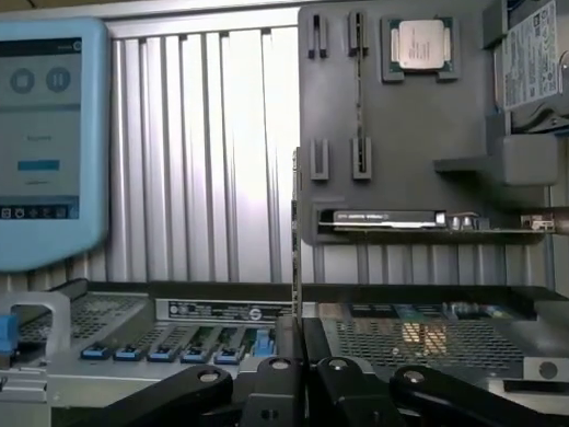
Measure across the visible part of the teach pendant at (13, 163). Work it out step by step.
Physical size ≈ 22.4 cm
Endpoints: (13, 22), (13, 270)
Size in the image = 270 − 22 = 248 px
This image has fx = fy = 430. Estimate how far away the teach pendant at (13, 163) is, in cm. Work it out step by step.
Distance = focal length × physical size / size in the image = 430 × 22.4 / 248 = 38.8 cm
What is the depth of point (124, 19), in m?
0.417
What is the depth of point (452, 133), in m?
0.374
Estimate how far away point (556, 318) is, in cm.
29.3
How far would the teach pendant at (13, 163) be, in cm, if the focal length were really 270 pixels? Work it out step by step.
Distance = focal length × physical size / size in the image = 270 × 22.4 / 248 = 24.4 cm
